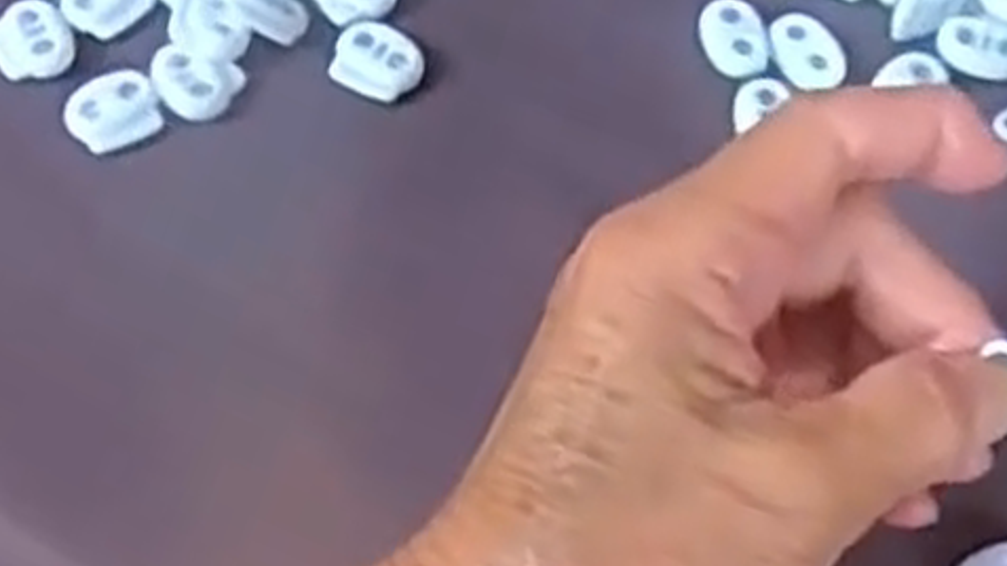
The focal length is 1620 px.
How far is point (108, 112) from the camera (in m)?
0.384
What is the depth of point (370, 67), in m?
0.394
